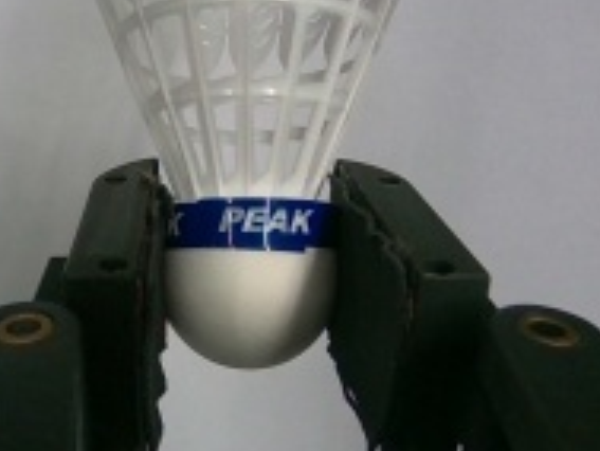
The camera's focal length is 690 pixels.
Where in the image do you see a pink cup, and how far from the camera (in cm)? I don't see any pink cup in this image.
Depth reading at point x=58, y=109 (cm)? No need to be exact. I'd estimate 22 centimetres.
